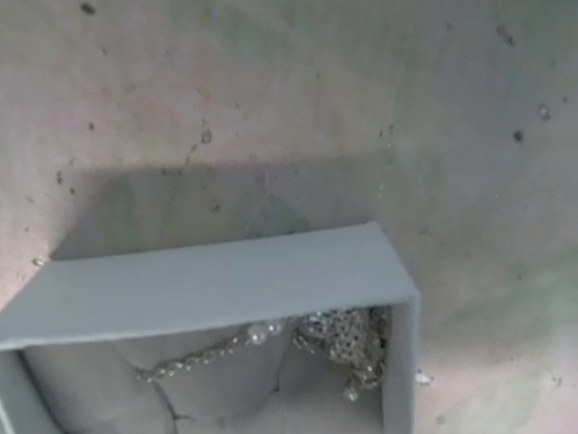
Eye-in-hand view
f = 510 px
Q: Camera distance of the spot at 96,108 (inches)?
A: 3.9in.
Q: So how far away from us is the spot at 539,303 in this picture (inches)?
A: 4.7in.
Q: Figure out whether the spot at 486,343 or the spot at 290,87 is nearer the camera.
A: The spot at 290,87.
Q: Give me the depth of the spot at 350,101. Measure in inches.
A: 4.1in.
Q: How far into the scene is the spot at 364,320, counting from the camera (inches)?
A: 4.4in.
